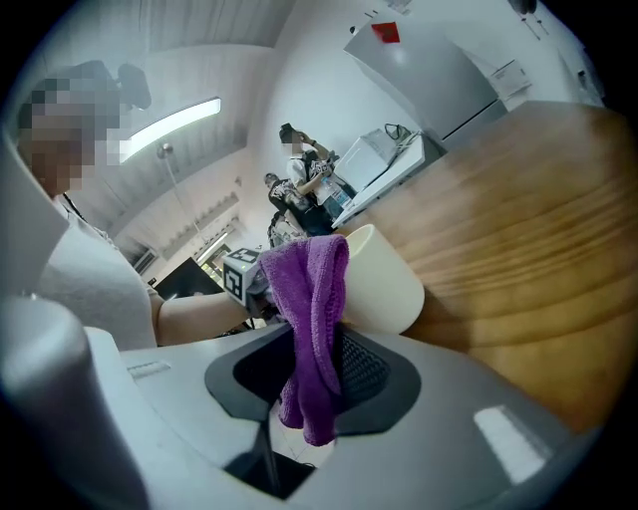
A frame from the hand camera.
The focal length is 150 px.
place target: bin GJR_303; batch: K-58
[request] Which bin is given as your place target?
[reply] GJR_303
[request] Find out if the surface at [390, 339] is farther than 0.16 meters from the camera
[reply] No.
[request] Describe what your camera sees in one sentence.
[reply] A purple cloth hangs in a gripper beside a cream-coloured cup on a wooden table, with people and a grey fridge in the background.
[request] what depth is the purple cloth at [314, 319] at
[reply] About 0.08 meters.
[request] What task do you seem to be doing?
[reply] Handling a purple cloth near a cup
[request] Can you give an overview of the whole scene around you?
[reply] The gripper in the foreground is holding a purple cloth next to a cream cup-like object on a wooden surface. A person in a white top with a blurred face is on the left, and more people stand further back near a white counter. A grey fridge with a red item on it stands against the white wall, and a long light is on overhead.
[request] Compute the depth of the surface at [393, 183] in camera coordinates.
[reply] About 0.56 meters.
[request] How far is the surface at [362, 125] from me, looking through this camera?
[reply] About 1.33 meters.
